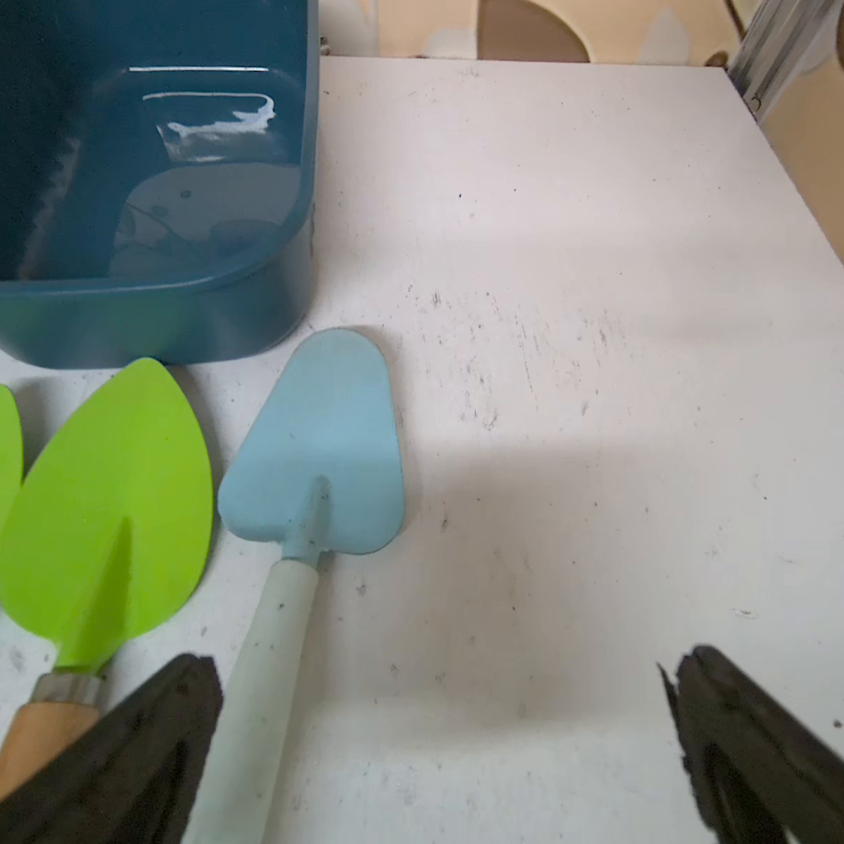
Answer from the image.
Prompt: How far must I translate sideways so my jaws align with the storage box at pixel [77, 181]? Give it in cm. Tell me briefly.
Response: That's 21 cm to the left.

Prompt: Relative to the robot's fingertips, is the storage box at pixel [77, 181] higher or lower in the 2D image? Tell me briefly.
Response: The storage box at pixel [77, 181] is higher in the 2D image.

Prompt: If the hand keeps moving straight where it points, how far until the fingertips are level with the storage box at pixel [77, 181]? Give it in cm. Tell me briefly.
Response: Around 23 cm to go.

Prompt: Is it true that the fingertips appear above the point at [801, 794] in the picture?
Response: Yes.

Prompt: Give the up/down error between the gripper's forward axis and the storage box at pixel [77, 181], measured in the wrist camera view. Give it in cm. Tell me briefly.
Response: Target offset 8 cm up.

